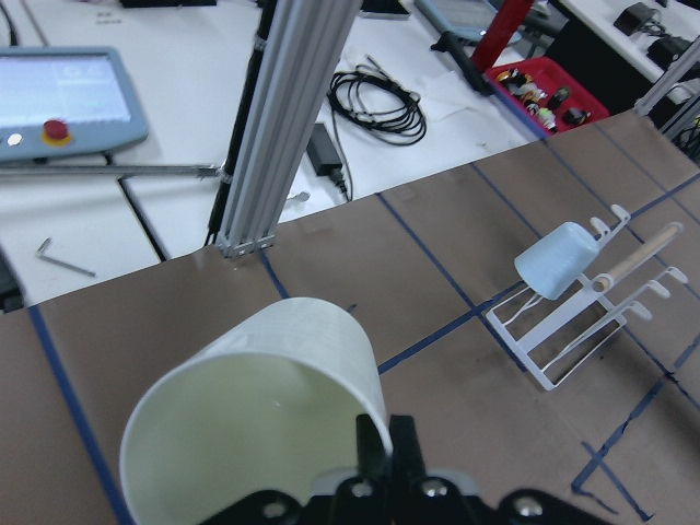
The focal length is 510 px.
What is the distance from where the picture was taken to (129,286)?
1.827 ft

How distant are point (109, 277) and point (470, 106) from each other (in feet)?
2.964

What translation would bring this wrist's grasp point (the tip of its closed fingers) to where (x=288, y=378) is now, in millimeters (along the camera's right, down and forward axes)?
(-38, -12, 44)

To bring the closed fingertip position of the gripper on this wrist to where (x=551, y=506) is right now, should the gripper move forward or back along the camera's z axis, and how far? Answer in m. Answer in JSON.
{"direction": "back", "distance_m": 0.056}

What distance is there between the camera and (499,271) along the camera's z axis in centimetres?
78.8

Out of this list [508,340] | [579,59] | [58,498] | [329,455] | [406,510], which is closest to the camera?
[406,510]

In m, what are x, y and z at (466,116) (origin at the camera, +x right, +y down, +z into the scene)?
(0.263, -0.343, 1.174)

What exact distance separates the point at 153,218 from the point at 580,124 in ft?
3.528

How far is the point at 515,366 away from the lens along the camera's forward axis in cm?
68.5

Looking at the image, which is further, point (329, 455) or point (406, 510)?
point (329, 455)

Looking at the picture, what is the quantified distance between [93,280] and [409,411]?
1.370 ft

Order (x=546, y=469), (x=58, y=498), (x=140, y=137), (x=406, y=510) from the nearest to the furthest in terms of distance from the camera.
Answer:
1. (x=406, y=510)
2. (x=58, y=498)
3. (x=546, y=469)
4. (x=140, y=137)

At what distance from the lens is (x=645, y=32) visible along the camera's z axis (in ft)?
6.380

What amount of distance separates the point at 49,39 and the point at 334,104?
503mm

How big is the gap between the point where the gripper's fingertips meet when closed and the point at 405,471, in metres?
0.037

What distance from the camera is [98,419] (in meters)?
0.471

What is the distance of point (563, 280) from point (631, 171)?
2.154 ft

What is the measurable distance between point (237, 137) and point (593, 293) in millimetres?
429

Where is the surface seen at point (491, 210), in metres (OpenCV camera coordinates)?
(0.238, -0.093, 0.870)

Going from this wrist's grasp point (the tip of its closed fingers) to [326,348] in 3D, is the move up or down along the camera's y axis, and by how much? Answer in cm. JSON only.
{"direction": "up", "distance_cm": 3.2}

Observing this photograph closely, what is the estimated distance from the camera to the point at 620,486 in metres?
0.631

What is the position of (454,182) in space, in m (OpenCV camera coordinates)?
(0.177, -0.143, 0.881)

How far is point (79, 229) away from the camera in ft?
2.174

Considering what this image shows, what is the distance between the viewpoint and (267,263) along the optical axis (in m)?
0.638

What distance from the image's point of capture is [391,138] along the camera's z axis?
1022 millimetres

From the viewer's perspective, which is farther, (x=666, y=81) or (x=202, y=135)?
(x=666, y=81)

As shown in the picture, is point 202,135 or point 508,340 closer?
point 508,340
